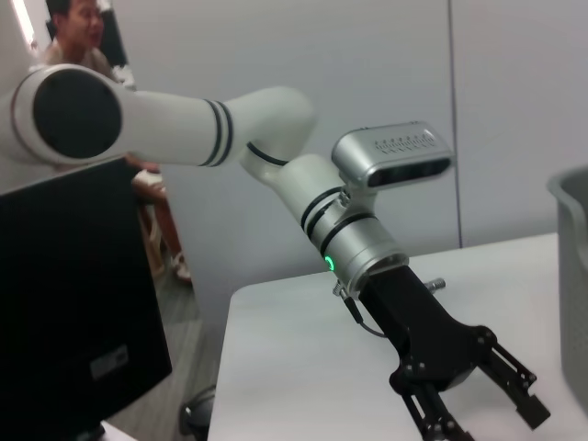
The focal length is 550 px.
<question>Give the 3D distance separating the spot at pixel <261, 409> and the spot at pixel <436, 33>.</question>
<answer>Just about 0.478 m.</answer>
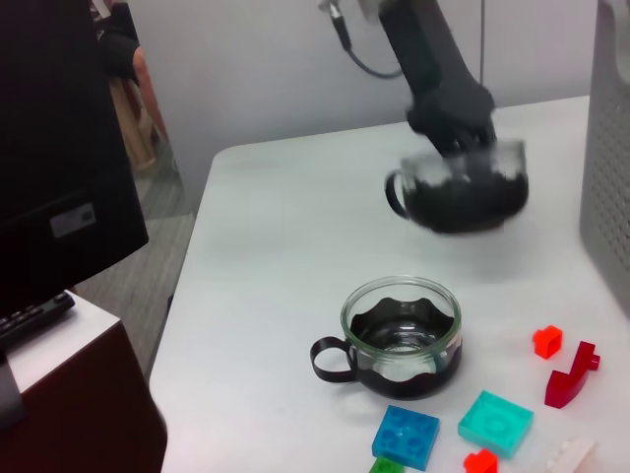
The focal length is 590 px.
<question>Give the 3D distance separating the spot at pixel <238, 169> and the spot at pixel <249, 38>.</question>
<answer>Just about 0.158 m.</answer>
